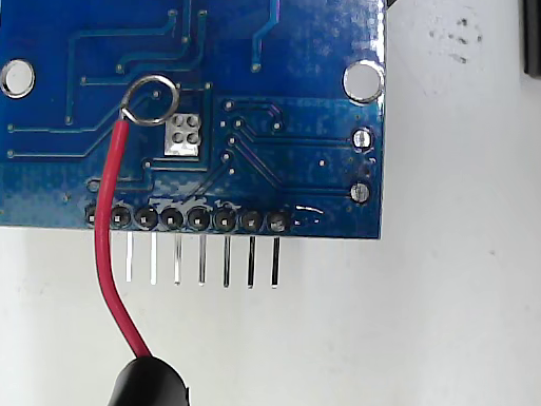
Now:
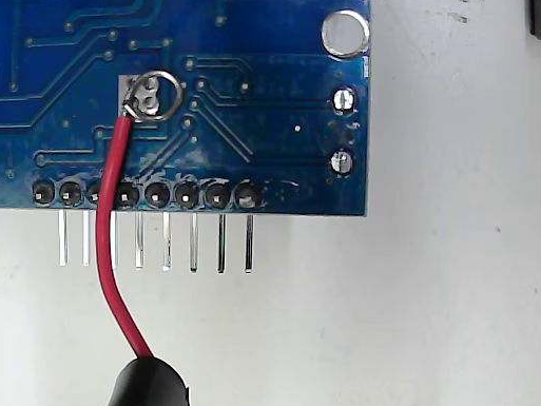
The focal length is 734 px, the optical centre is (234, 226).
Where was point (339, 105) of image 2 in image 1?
[358, 144]
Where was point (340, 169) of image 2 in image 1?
[358, 198]
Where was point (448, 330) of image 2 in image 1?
[446, 345]
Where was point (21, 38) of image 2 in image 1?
[76, 77]
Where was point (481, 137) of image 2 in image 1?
[477, 168]
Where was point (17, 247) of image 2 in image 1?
[47, 265]
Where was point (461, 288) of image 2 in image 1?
[458, 306]
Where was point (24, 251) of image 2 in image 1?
[54, 269]
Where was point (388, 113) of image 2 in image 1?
[393, 146]
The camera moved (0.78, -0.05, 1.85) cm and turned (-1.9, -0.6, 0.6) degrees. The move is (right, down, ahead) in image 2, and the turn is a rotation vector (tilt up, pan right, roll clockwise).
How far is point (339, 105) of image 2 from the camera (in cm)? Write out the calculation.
In image 1: (358, 144)
Lens distortion: small
With the camera's turn undone = (358, 144) rotated by (1.9, 0.6, -0.6) degrees = (365, 118)
Parallax in x = 365 − 339 = 26 px
Pixels from centre = 365 − 234 = 131 px
Depth = (focal length × move right − pixels from centre × move ahead) ÷ parallax = (734 × 0.78 − 131 × 1.85) ÷ 26 = (572.52 − 242.35) ÷ 26 = 330.17 ÷ 26 = 12.7 cm
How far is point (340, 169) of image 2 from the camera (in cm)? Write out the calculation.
In image 1: (358, 198)
Lens distortion: small
With the camera's turn undone = (358, 198) rotated by (1.9, 0.6, -0.6) degrees = (366, 172)
Parallax in x = 366 − 340 = 26 px
Pixels from centre = 366 − 234 = 132 px
Depth = (focal length × move right − pixels from centre × move ahead) ÷ parallax = (734 × 0.78 − 132 × 1.85) ÷ 26 = (572.52 − 244.2) ÷ 26 = 328.32 ÷ 26 = 12.6 cm
